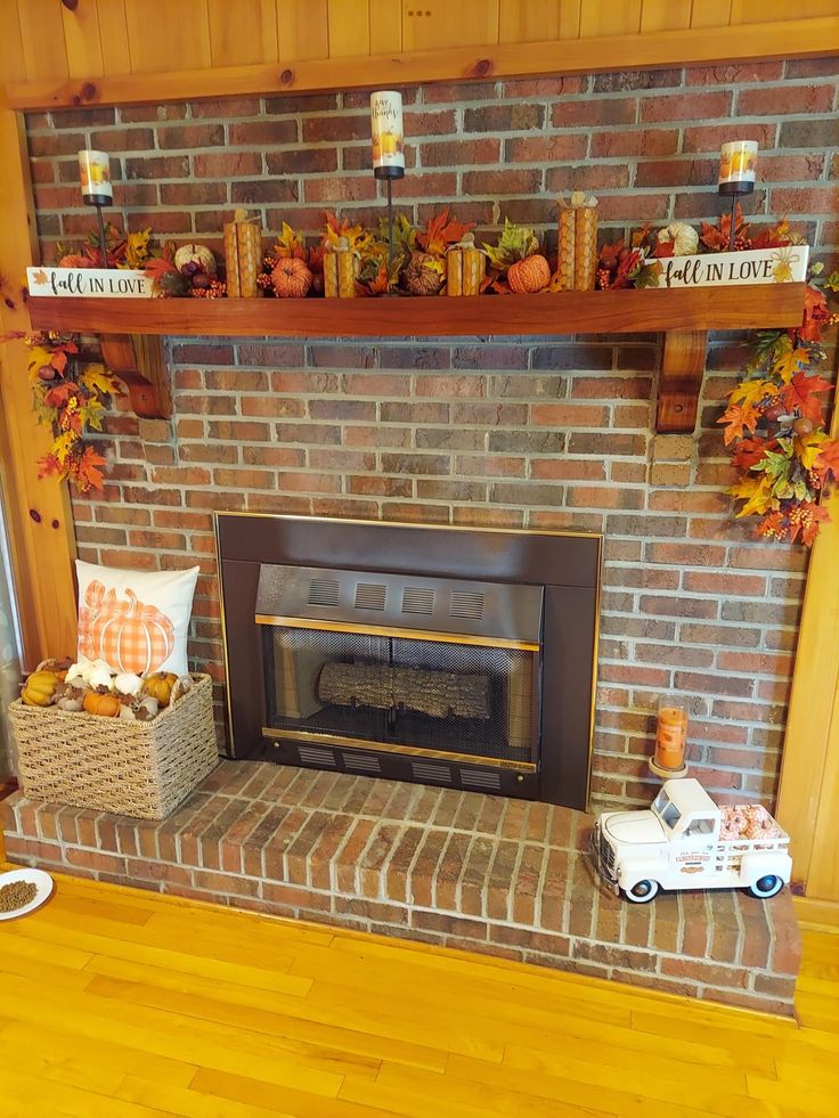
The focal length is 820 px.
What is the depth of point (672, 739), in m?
2.018
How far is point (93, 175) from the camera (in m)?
1.933
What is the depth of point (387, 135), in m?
1.683
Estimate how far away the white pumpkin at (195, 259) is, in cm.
202.5
